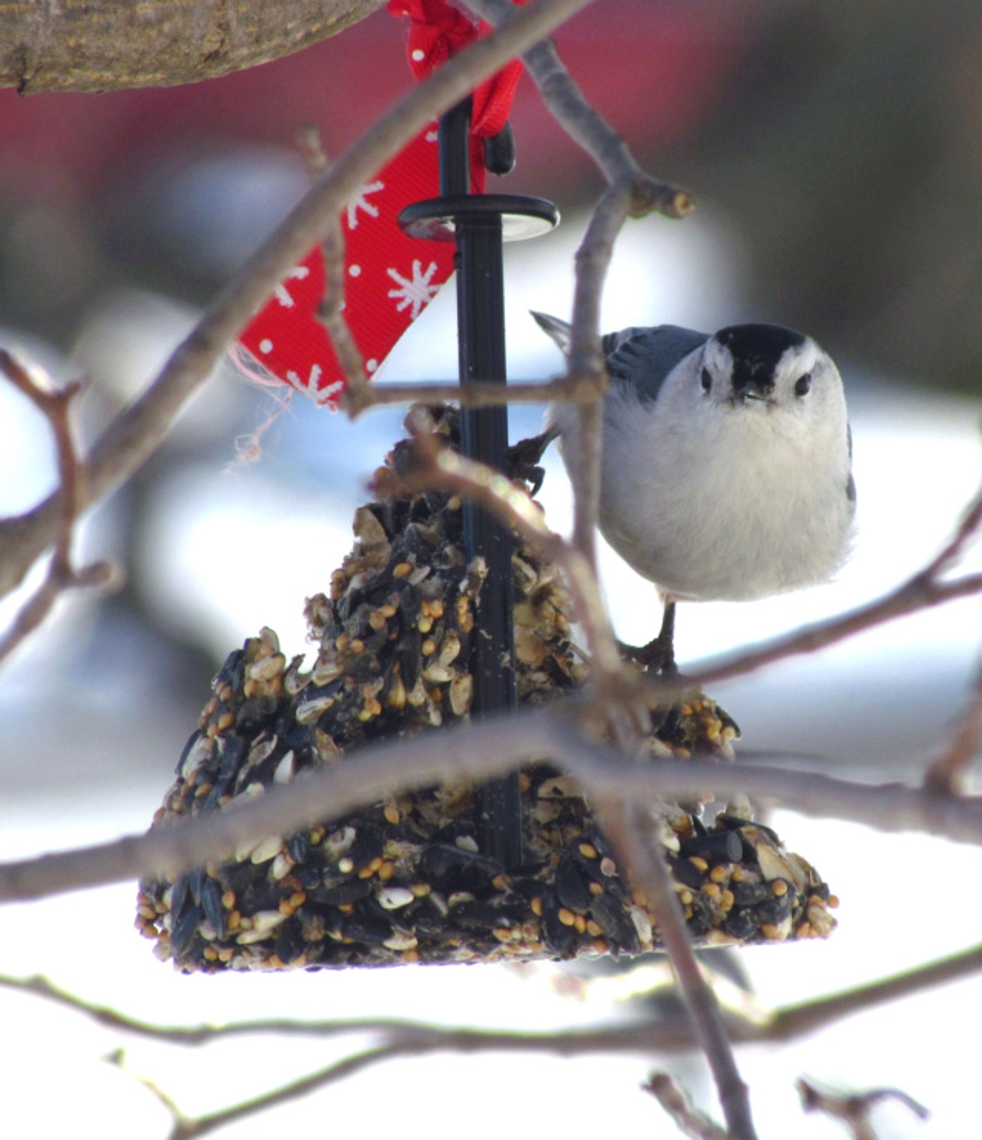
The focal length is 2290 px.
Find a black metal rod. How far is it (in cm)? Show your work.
Location: (496, 456)
Edge pixels: (465, 106), (508, 861)
Span in pixels = √((508 - 465)² + (861 - 106)²) = 756 px
Physical span ≈ 16.5 cm
Depth = focal length × physical span / span in pixels = 2290 × 16.5 / 756 = 50.0 cm
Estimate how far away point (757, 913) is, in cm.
49.3
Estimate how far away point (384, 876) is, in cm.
48.2
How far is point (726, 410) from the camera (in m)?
0.574
